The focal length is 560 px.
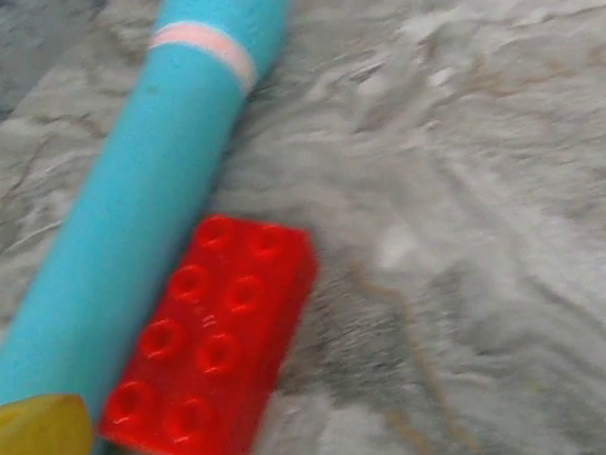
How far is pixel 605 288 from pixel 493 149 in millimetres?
58

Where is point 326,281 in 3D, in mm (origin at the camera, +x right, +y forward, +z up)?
(7, 165, -16)

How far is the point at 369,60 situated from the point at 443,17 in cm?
3.8

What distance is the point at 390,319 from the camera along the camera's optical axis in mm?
153

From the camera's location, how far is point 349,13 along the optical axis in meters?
0.238

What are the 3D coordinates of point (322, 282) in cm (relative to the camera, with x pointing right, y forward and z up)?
(0.6, 16.5, -1.6)

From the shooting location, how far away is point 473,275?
0.155 meters

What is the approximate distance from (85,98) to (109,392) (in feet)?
0.485

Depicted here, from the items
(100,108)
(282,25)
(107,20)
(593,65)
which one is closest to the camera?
(593,65)

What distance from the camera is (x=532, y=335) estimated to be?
141 millimetres

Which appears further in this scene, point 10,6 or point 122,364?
point 10,6

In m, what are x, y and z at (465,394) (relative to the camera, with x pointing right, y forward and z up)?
(0.040, 0.137, -0.041)

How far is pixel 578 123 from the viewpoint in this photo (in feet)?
0.580

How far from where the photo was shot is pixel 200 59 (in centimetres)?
18.2

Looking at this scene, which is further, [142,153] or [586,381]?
[142,153]

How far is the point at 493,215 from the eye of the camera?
0.164 meters

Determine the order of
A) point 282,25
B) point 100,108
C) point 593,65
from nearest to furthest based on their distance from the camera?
point 593,65 < point 282,25 < point 100,108

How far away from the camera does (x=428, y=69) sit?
207 millimetres

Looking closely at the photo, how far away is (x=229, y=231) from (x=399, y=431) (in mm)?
68

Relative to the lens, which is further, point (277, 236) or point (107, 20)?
point (107, 20)

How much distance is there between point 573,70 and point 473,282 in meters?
0.093

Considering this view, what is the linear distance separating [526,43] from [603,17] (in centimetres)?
3.2

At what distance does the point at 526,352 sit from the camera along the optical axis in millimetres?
139
